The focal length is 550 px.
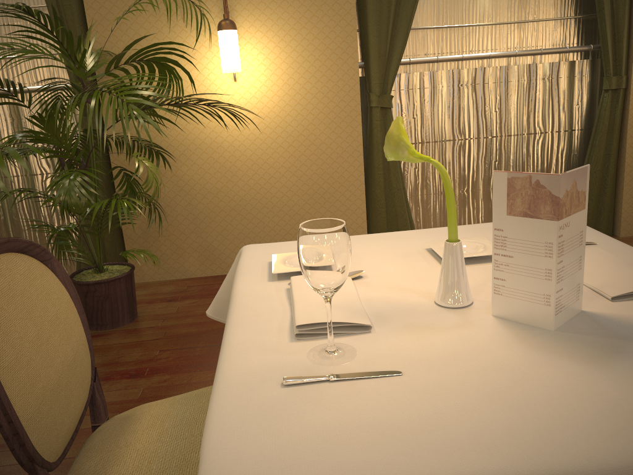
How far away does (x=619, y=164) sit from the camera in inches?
153

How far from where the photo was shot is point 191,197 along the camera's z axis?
3.65 metres

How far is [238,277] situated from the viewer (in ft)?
4.46

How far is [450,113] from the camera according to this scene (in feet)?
12.6

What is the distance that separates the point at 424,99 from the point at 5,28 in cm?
279

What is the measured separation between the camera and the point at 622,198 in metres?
3.91

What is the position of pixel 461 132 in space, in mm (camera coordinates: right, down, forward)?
(1021, -738, 3862)

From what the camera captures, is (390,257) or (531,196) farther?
(390,257)

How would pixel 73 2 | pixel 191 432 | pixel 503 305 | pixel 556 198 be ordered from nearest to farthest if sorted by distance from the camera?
pixel 556 198 → pixel 503 305 → pixel 191 432 → pixel 73 2

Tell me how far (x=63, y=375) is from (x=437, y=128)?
3211mm

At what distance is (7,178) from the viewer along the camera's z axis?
3695 millimetres

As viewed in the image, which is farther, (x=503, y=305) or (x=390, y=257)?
(x=390, y=257)

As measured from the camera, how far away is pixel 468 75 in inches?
149

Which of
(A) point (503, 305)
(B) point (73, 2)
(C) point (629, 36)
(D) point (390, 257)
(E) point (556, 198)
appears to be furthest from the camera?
(C) point (629, 36)

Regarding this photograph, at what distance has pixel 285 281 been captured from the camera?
4.27 ft

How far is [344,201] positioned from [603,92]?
193 centimetres

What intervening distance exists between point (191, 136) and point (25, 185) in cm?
122

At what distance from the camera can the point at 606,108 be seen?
3.75 m

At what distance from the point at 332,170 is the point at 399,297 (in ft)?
8.51

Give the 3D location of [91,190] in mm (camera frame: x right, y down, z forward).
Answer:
(-1096, -231, 2675)

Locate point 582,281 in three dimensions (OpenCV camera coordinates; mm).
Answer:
(489, 80, 1007)

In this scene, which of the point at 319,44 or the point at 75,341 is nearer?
the point at 75,341

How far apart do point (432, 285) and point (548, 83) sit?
126 inches
